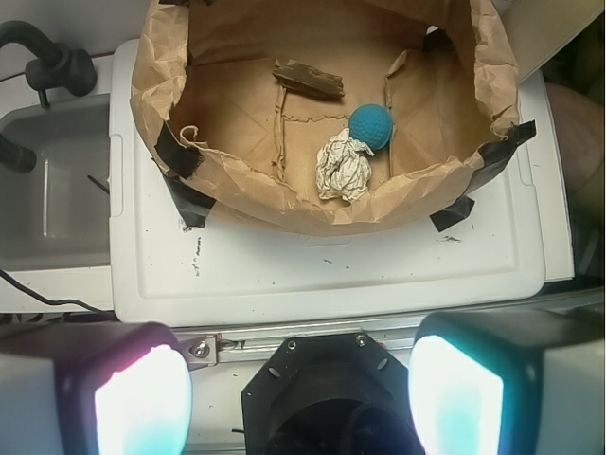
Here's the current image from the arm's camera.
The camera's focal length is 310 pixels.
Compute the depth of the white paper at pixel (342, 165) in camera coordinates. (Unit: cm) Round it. 26cm
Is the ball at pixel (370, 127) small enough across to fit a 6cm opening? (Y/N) Y
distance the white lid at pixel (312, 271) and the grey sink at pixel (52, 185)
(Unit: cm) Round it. 29cm
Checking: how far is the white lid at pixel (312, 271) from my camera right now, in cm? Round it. 28cm
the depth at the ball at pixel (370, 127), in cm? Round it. 26cm
